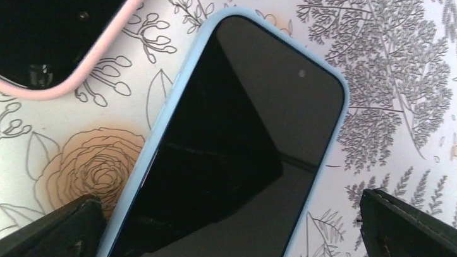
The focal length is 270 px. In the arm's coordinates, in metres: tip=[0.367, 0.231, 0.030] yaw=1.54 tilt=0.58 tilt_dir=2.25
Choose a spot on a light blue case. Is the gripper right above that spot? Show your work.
Light blue case: at (134, 183)
Where the gripper would land: (219, 195)
Error right in the picture ~ -0.031 m
Error up in the picture ~ 0.009 m
Picture right, in the arm's axes = (cos(yaw), sin(yaw)) = (cos(1.54), sin(1.54)) = (0.031, 1.000)
Picture up, in the arm's axes = (-sin(yaw), cos(yaw)) = (-1.000, 0.031)
Move = error right * picture right + error up * picture up = -0.031 * (0.031, 1.000) + 0.009 * (-1.000, 0.031) = (-0.010, -0.031) m
Goal = tip + move = (0.367, 0.231) + (-0.010, -0.031) = (0.357, 0.200) m
Distance to move = sqrt((-0.010)**2 + (-0.031)**2) = 0.033 m
Lined up (within 0.02 m)? 0.033 >= 0.02, so no
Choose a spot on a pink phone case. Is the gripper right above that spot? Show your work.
Pink phone case: at (26, 93)
Where the gripper would land: (219, 195)
Error right in the picture ~ -0.059 m
Error up in the picture ~ 0.041 m
Picture right, in the arm's axes = (cos(yaw), sin(yaw)) = (cos(1.54), sin(1.54)) = (0.031, 1.000)
Picture up, in the arm's axes = (-sin(yaw), cos(yaw)) = (-1.000, 0.031)
Move = error right * picture right + error up * picture up = -0.059 * (0.031, 1.000) + 0.041 * (-1.000, 0.031) = (-0.043, -0.058) m
Goal = tip + move = (0.367, 0.231) + (-0.043, -0.058) = (0.324, 0.173) m
Distance to move = sqrt((-0.043)**2 + (-0.058)**2) = 0.072 m
Lined up (within 0.02 m)? 0.072 >= 0.02, so no
